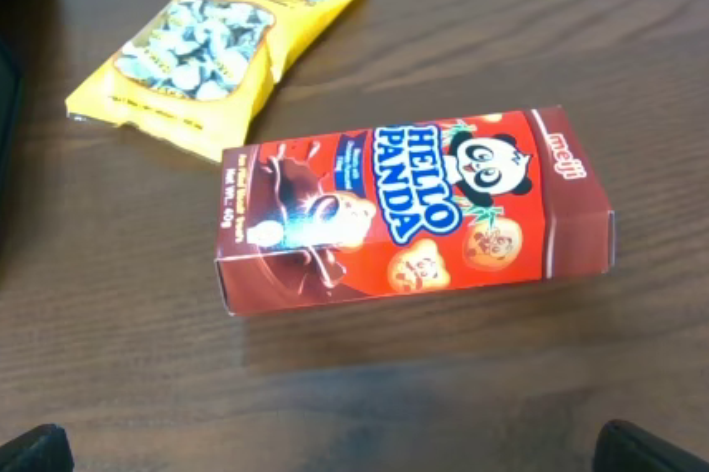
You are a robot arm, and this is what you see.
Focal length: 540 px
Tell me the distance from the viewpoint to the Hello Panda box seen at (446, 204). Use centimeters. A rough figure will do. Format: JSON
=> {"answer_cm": 19}
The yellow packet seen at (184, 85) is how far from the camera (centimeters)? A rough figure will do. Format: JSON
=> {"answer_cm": 28}
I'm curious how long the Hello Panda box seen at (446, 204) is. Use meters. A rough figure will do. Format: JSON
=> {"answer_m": 0.14}
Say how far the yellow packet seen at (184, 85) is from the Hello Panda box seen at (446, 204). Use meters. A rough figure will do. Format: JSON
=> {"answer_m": 0.16}
